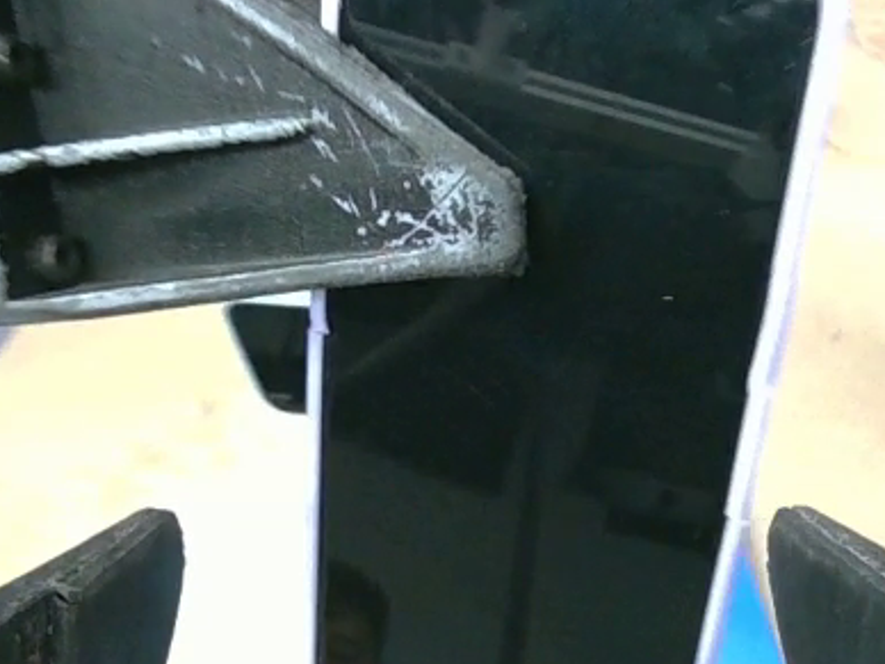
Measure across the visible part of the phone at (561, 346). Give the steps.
Physical size ≈ 7.4 cm
Edge pixels: (311, 331), (775, 359)
Apparent size = √((775 - 311)² + (359 - 331)²) = 465 px
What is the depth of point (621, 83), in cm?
14.0
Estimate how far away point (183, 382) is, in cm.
60.6
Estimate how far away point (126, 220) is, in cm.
15.4
